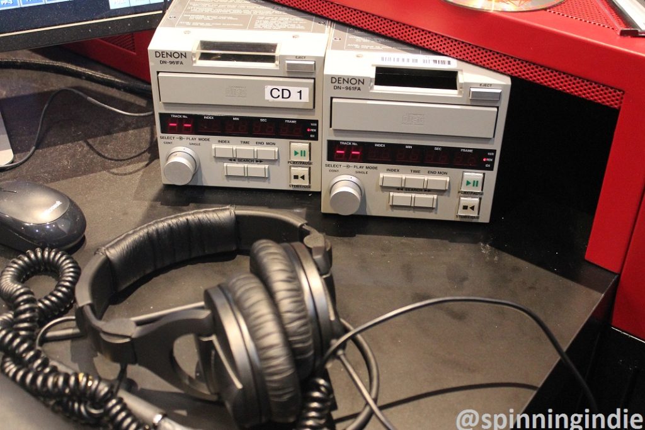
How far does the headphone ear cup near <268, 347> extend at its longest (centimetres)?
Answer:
10.0 centimetres, roughly.
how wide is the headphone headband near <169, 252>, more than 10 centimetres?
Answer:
yes
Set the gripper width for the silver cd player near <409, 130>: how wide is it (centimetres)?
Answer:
It's about 16.2 centimetres across.
